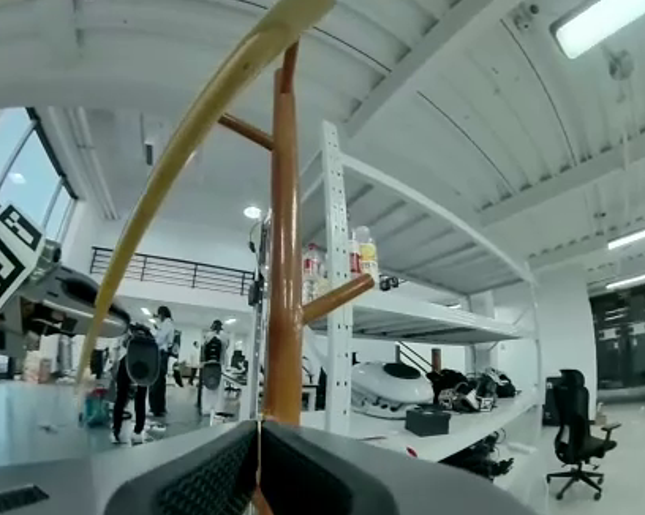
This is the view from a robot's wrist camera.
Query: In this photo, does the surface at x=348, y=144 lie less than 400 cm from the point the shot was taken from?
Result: yes
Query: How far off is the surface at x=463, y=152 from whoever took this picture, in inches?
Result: roughly 81.3 in
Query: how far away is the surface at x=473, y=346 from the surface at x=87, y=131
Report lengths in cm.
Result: roughly 623.1 cm
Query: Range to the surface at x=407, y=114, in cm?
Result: roughly 173.4 cm
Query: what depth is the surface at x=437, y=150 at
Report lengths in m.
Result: roughly 2.071 m
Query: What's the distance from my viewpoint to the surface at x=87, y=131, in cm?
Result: roughly 279.0 cm
